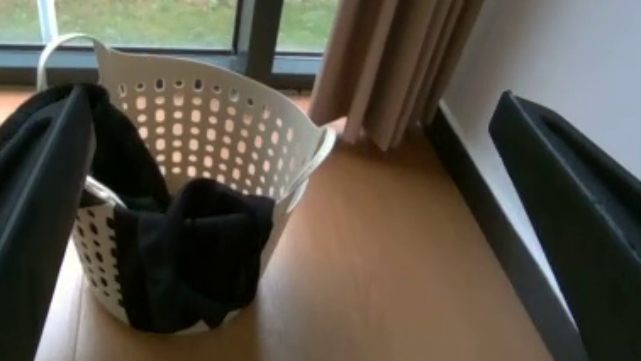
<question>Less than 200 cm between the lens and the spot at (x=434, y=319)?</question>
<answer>yes</answer>
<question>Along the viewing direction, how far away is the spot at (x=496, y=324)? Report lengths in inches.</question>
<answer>38.1 in</answer>
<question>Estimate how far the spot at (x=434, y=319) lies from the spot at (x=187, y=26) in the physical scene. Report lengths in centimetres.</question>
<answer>80.6 cm</answer>
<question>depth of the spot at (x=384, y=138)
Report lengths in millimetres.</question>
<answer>1133 mm</answer>
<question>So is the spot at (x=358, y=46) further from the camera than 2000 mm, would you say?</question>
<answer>no</answer>
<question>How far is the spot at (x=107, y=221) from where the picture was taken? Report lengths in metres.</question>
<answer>0.574 m</answer>
